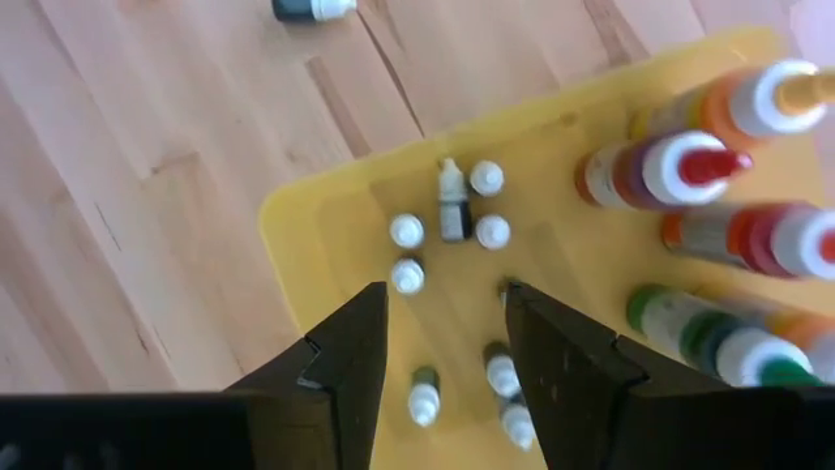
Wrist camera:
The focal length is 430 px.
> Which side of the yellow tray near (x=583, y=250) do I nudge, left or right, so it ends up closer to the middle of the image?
right
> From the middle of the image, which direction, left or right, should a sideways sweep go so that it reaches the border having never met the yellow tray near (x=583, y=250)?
left
